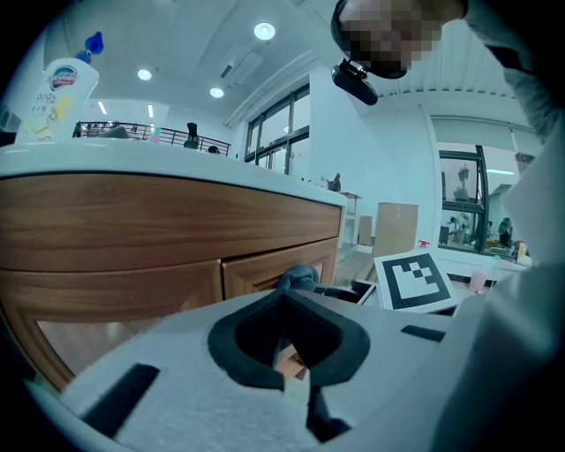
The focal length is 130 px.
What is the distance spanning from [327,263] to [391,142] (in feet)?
8.469

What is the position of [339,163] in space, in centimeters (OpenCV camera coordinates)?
(109.8, -116.0, 230.7)

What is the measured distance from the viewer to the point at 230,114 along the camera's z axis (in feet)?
15.844

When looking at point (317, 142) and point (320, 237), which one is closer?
point (320, 237)

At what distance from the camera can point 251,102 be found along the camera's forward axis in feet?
13.086

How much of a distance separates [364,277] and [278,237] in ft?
4.097

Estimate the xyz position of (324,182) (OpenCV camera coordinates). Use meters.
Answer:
(0.638, -0.632, 1.905)

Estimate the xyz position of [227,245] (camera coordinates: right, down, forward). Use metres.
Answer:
(-0.054, 0.021, 0.125)

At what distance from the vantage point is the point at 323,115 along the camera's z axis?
244.0 centimetres

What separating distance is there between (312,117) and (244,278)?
3701mm

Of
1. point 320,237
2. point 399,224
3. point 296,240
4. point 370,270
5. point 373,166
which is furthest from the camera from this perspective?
point 373,166

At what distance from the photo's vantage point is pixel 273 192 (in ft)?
0.527

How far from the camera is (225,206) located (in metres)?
0.120

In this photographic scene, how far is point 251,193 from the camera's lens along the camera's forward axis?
137mm

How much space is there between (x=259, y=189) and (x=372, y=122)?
2.927 metres

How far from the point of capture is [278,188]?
0.161 m

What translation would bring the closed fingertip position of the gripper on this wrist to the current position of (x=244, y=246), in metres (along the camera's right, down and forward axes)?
(-0.048, -0.029, 0.030)

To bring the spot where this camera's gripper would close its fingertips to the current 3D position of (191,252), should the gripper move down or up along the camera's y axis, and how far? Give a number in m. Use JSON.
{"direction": "up", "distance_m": 0.029}

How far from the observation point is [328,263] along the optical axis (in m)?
0.297

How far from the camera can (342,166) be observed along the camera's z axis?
2262 millimetres

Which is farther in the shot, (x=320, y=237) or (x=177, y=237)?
(x=320, y=237)

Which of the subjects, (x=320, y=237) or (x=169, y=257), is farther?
(x=320, y=237)

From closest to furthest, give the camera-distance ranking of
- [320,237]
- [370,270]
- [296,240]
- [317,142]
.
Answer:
[296,240] → [320,237] → [370,270] → [317,142]

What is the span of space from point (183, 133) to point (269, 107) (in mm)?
3551

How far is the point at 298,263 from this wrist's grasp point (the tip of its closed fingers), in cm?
10.4

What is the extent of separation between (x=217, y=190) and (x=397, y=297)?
179 mm

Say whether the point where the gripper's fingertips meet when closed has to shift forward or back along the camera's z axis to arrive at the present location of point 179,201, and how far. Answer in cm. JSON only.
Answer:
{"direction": "back", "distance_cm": 1.9}
